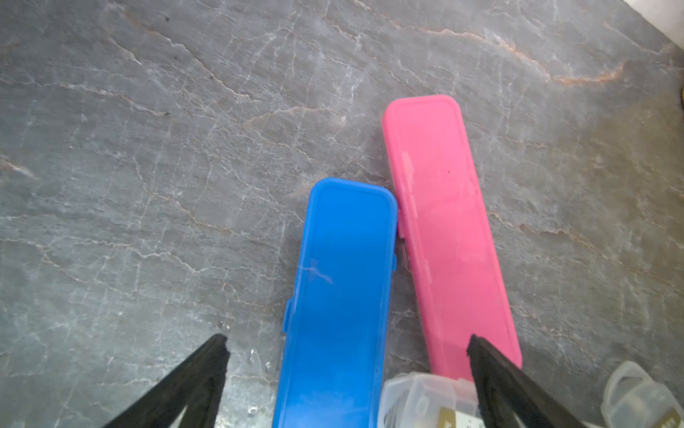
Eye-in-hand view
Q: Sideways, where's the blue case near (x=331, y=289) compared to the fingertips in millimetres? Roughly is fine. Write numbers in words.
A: Seven millimetres to the left.
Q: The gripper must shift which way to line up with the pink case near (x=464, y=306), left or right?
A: Right.
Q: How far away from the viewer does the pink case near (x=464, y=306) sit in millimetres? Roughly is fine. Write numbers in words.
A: One hundred twenty-seven millimetres.
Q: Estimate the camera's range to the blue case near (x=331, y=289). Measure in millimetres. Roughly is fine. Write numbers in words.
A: One hundred eight millimetres.
